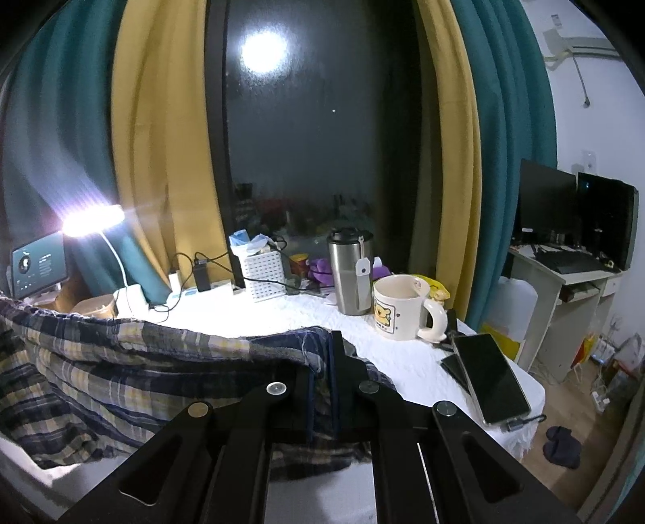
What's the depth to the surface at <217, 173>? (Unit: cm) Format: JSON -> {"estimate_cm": 55.1}
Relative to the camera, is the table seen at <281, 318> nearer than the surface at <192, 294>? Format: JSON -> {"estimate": true}
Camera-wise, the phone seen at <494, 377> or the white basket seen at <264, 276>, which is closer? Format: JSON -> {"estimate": "phone"}
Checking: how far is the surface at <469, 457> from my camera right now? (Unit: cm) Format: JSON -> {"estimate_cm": 4.7}
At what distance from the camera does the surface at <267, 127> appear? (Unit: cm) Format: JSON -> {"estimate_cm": 55.8}
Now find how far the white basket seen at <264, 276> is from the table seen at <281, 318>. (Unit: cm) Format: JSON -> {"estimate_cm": 12.2}
